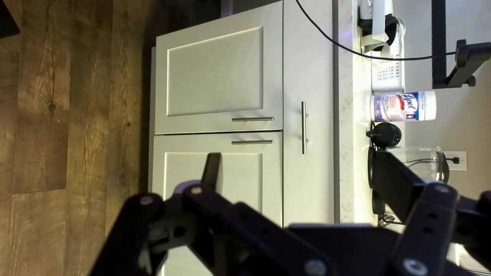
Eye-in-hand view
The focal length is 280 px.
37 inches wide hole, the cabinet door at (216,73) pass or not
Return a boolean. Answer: True
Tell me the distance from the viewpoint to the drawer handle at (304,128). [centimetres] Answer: 81.8
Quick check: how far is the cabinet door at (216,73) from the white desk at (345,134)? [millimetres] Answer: 521
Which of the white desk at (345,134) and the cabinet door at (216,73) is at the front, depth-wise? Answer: white desk
